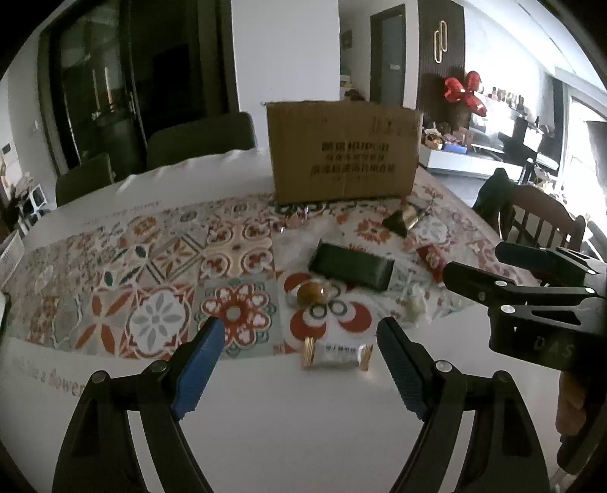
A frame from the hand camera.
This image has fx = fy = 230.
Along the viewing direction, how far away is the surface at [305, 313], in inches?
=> 8.5 in
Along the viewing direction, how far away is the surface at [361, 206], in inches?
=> 13.7 in
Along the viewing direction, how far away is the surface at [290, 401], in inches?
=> 6.1 in
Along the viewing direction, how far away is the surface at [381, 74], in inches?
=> 93.5 in
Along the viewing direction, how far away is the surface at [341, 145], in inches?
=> 11.5 in
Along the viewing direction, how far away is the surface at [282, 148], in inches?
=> 11.3 in
